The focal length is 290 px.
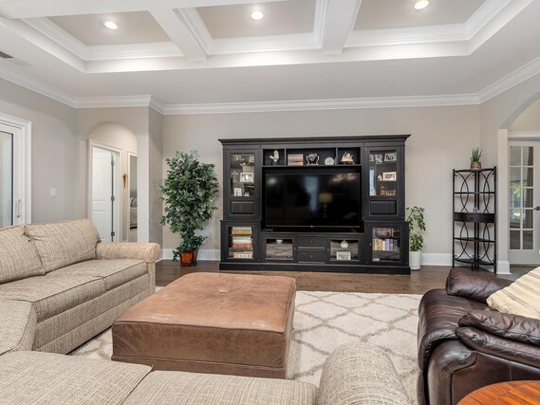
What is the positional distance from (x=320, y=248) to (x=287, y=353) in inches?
115

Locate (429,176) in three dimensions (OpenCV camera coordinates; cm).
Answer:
(260, -42, 467)

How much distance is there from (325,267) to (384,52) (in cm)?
294

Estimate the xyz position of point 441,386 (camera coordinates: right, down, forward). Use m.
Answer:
(0.73, 0.78, 1.22)

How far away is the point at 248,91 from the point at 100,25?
1960 mm

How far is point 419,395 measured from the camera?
4.74ft

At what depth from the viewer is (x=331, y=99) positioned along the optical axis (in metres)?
4.70

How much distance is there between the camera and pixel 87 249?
9.44 ft

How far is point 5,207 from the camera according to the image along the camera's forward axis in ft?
12.4

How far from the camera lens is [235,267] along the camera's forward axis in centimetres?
452

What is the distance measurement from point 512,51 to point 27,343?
485cm

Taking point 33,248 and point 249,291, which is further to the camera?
point 33,248

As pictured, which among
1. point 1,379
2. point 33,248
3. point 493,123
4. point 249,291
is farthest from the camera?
point 493,123

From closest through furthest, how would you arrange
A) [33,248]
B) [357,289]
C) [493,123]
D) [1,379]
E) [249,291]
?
[1,379]
[249,291]
[33,248]
[357,289]
[493,123]

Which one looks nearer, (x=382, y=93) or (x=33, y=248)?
(x=33, y=248)

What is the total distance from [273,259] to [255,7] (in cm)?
330

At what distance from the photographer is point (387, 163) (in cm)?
438

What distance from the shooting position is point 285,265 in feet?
14.5

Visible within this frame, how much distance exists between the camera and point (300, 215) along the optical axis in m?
4.60

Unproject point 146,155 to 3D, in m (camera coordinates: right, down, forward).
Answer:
(-2.00, -0.77, 4.68)

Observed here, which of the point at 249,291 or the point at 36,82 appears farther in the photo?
the point at 36,82

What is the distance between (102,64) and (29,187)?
6.43 feet

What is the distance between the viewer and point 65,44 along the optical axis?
341 centimetres
